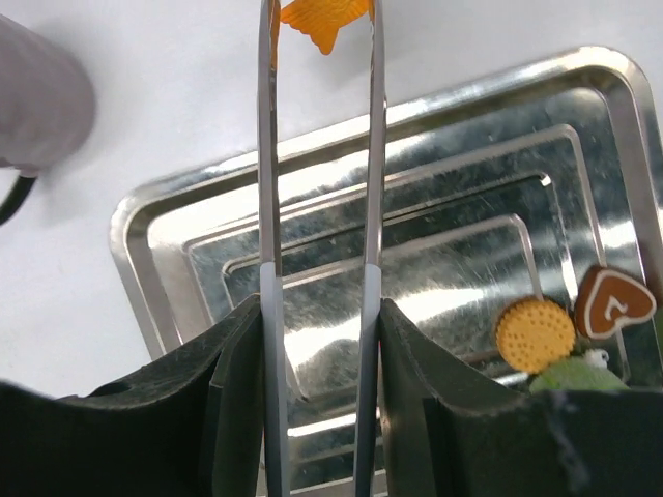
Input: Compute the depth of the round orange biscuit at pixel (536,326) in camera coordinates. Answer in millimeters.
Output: 284
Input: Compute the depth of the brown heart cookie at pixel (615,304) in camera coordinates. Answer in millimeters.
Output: 281
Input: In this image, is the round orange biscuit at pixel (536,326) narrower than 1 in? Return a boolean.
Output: false
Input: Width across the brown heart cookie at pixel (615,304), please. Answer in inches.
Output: 1.9
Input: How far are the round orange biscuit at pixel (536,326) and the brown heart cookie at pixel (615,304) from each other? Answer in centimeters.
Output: 5.1
